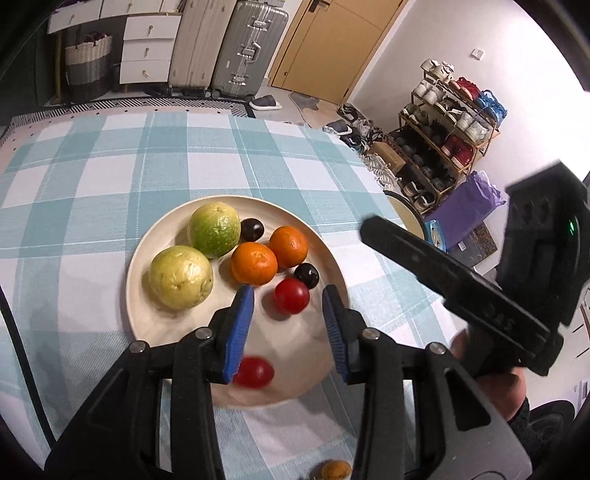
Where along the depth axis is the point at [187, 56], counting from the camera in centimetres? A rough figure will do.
113
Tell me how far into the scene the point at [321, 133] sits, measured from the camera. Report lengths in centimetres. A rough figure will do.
54
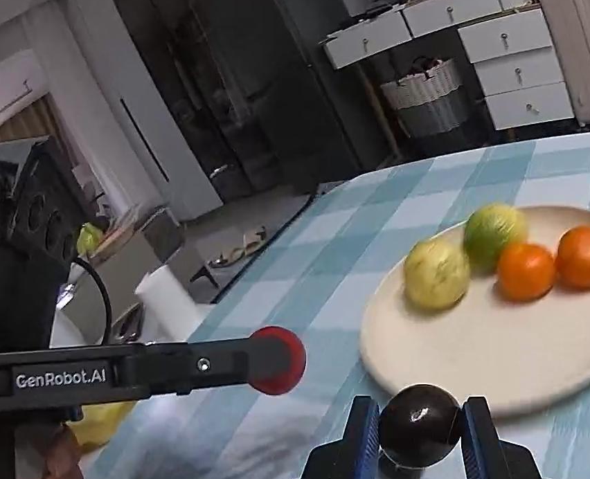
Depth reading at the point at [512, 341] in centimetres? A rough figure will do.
23
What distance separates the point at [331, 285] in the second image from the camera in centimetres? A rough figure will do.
41
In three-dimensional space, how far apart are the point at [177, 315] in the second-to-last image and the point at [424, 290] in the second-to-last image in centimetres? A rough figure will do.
38
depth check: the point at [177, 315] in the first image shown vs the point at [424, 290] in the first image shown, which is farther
point at [424, 290] in the first image shown
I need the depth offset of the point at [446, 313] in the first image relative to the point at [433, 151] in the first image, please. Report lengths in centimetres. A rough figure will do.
-119
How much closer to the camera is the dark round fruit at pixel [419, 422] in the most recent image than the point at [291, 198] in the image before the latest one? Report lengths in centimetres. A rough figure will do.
24
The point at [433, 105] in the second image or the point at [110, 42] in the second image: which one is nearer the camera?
point at [433, 105] in the second image
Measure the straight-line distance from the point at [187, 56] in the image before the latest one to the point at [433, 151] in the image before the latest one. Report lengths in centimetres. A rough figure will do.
205
